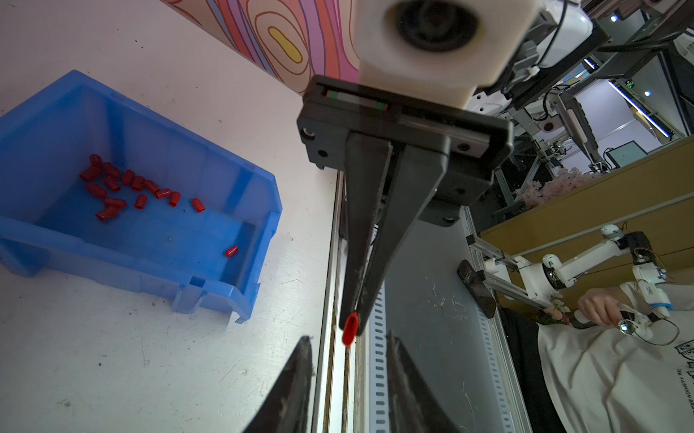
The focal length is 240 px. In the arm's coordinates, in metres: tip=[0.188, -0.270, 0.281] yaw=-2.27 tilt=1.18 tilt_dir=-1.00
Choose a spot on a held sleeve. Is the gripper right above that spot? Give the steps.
Held sleeve: at (350, 331)
Where the gripper would land: (211, 381)
Offset right in the image ~ 0.004 m
Offset up in the image ~ 0.007 m
Image right, in the arm's axes = (cos(yaw), sin(yaw)) = (cos(-2.27), sin(-2.27)) = (-0.644, -0.765)
Image up, in the arm's axes = (-sin(yaw), cos(yaw)) = (0.765, -0.644)
Move = offset right * image right + offset up * image up = 0.004 * (-0.644, -0.765) + 0.007 * (0.765, -0.644) = (0.003, -0.008) m
New position = tip + move = (0.188, -0.270) + (0.003, -0.008) = (0.191, -0.278) m
Length of the move = sqrt(0.003**2 + (-0.008)**2) = 0.009 m
Lined up (within 0.02 m)? 0.009 < 0.02, so yes
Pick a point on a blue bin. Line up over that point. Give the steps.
Blue bin: at (150, 239)
Where the gripper would land: (211, 381)
Offset right in the image ~ -0.108 m
Offset up in the image ~ 0.135 m
Image right, in the arm's axes = (cos(yaw), sin(yaw)) = (cos(-2.27), sin(-2.27)) = (-0.644, -0.765)
Image up, in the arm's axes = (-sin(yaw), cos(yaw)) = (0.765, -0.644)
Move = offset right * image right + offset up * image up = -0.108 * (-0.644, -0.765) + 0.135 * (0.765, -0.644) = (0.173, -0.004) m
New position = tip + move = (0.188, -0.270) + (0.173, -0.004) = (0.361, -0.274) m
Length of the move = sqrt(0.173**2 + (-0.004)**2) = 0.173 m
Lined up already (within 0.02 m)? 0.173 >= 0.02, so no
